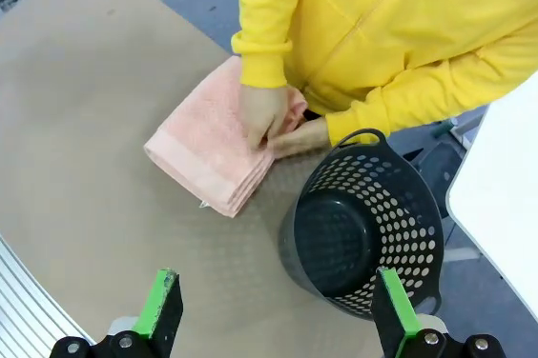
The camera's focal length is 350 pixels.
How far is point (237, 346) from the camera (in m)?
0.575
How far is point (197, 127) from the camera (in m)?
0.582
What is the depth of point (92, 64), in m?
0.640
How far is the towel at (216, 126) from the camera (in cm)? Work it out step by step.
Physical span ≈ 19.5 cm
Opposite edges: (183, 100), (269, 169)
Span in the image = √((269 − 183)² + (169 − 100)²) = 110 px
Distance from the camera = focal length × physical span / span in the image = 350 × 19.5 / 110 = 62.0 cm
